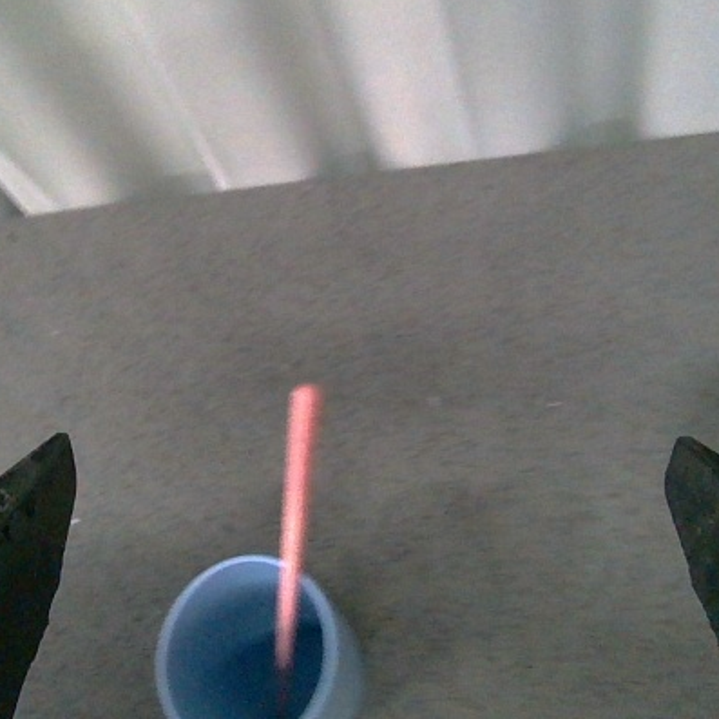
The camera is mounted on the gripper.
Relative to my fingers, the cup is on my left.
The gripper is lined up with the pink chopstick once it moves fourteen millimetres left and two hundred thirty-three millimetres down.
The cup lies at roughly three hundred thirty-six millimetres from the camera.
